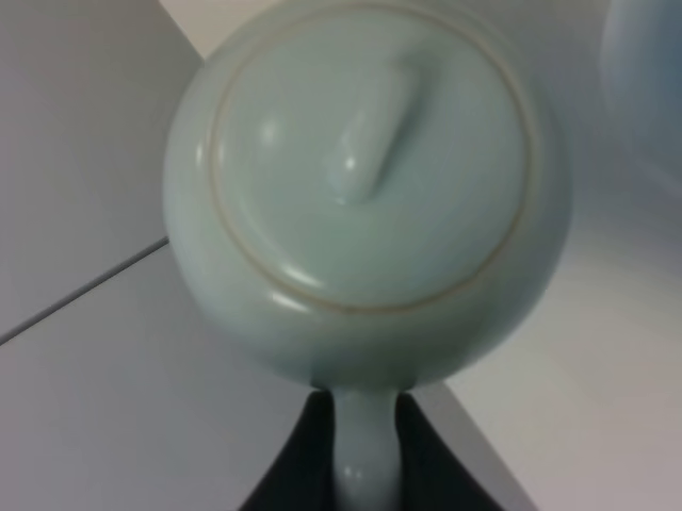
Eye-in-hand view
Question: The spot at pixel (61, 315) is less than 78cm from camera, true? (Y/N)
Answer: Y

Question: distance from camera to the spot at pixel (274, 456)? Roughly is fine. Tell me briefly.
Answer: Depth: 9cm.

Question: How far off is the spot at pixel (60, 290) from whoever took this picture? Roughly is fine. Answer in a sentence.
Answer: The spot at pixel (60, 290) sits about 40cm away.

Question: Can you tell how far the spot at pixel (508, 362) is from the camera? Roughly is fine. Answer in a sentence.
Answer: I'd estimate 28cm.

Question: What's the 3D distance the spot at pixel (52, 481) to the spot at pixel (274, 456)? Roughly is fine. Tell me briefly.
Answer: Approximately 30cm.

Question: depth of the spot at pixel (27, 330)
Roughly is fine. Tell me briefly.
Answer: Depth: 38cm.

Question: how far apart the spot at pixel (508, 362) and the spot at pixel (60, 290)
Roughly is fine. Tell me briefly.
Answer: Somewhere around 27cm.

Question: Report the depth value at the spot at pixel (52, 481). Roughly is fine. Tell me briefly.
Answer: Estimated at 35cm.

